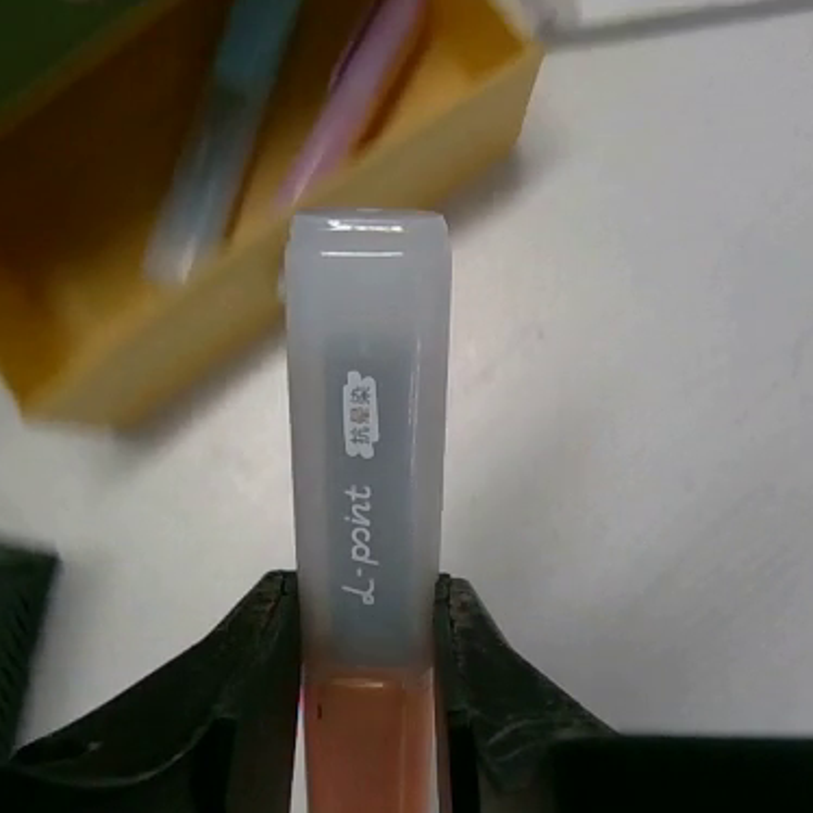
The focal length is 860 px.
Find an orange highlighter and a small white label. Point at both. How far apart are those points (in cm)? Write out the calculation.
Orange highlighter: at (366, 277), depth ≈ 11.3 cm
Small white label: at (361, 390), depth ≈ 11.9 cm
Difference across the image ≈ 1.4 cm
Depth difference = 11.9 − 11.3 = 0.6 cm
Distance = √(difference across the image² + depth difference²) = √(1.4² + 0.6²) = 1.5 cm
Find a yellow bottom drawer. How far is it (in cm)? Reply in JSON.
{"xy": [33, 231], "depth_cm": 31.3}
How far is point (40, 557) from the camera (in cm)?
30.0
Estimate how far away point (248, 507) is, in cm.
30.9
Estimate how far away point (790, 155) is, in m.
0.298
